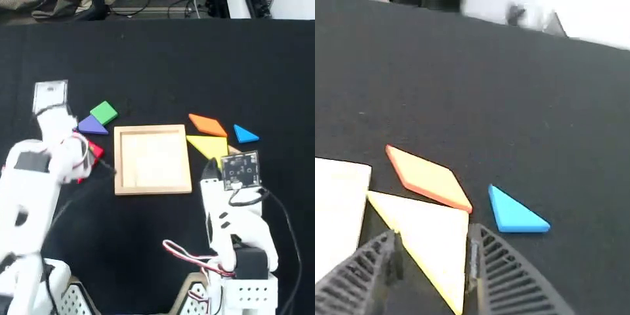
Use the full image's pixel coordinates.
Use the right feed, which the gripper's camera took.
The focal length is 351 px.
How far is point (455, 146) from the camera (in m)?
0.276
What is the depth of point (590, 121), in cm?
31.8
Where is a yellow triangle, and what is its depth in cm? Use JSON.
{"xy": [431, 236], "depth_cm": 22.3}
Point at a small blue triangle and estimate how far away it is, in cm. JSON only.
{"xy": [516, 213], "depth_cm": 23.9}
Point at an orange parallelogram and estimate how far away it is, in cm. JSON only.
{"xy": [427, 186], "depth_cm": 24.3}
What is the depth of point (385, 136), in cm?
27.0
